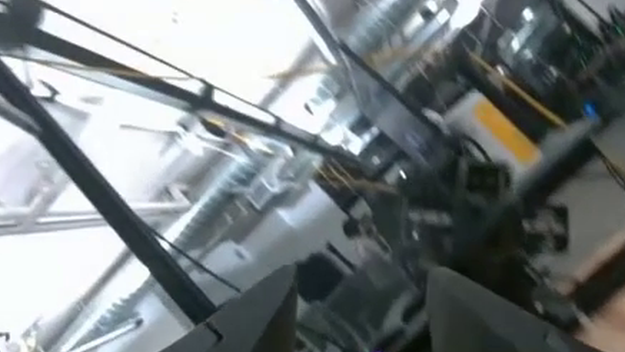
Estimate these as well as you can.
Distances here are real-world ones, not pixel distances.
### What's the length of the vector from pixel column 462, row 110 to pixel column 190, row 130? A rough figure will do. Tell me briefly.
Straight line: 9 ft.

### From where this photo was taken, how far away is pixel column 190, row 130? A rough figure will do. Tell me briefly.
Depth: 11 ft.

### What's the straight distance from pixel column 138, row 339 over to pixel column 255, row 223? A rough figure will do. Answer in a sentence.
It comes to 4 ft.

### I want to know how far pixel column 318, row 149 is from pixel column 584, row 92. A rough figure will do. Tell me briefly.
~7 ft

